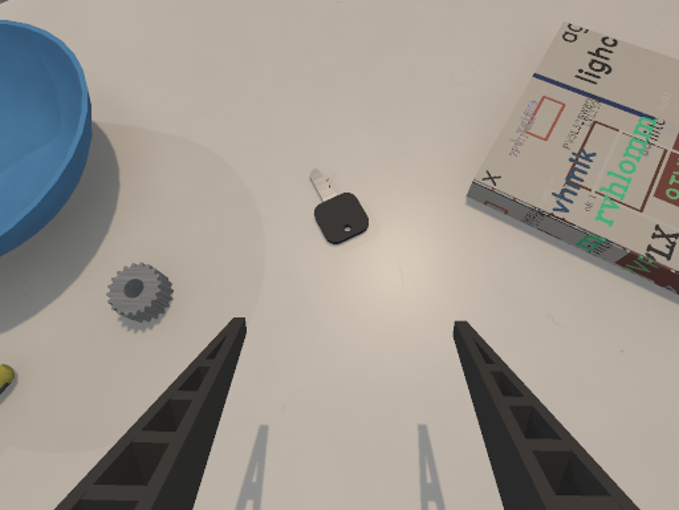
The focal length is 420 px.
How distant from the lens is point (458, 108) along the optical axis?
0.254m

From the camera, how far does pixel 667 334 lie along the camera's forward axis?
0.197 metres

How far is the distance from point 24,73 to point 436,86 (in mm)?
254

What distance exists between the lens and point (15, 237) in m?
0.195

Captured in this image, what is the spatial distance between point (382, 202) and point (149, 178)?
0.140m

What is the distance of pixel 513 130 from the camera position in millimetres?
226

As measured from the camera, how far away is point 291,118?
0.259 metres

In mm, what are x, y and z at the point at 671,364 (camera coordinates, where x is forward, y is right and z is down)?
(192, 153, 50)

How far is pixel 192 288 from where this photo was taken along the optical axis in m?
0.221

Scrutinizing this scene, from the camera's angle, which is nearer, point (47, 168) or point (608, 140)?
point (608, 140)

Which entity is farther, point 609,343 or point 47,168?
point 47,168

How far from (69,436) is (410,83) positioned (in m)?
0.268

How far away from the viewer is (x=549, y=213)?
0.206 m

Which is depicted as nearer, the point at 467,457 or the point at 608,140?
the point at 467,457

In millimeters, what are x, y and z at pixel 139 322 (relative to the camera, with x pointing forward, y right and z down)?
(215, -103, 34)

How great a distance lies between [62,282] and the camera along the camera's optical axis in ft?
0.746

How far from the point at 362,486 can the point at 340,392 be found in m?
0.040

